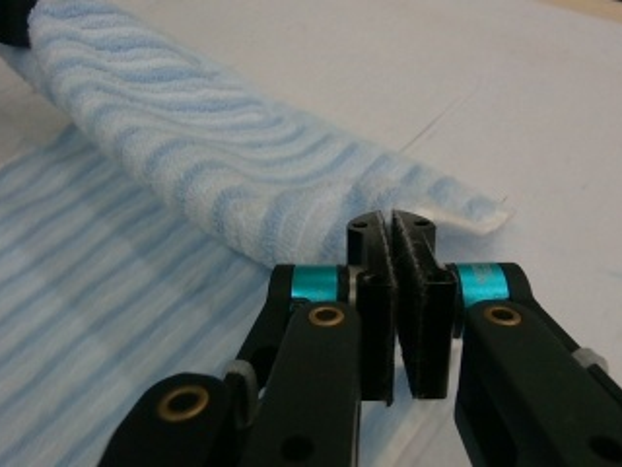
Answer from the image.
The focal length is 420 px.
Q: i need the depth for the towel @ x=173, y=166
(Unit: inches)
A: 7.5
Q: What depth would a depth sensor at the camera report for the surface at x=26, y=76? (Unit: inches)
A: 8.4
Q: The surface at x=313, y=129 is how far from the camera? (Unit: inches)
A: 9.4
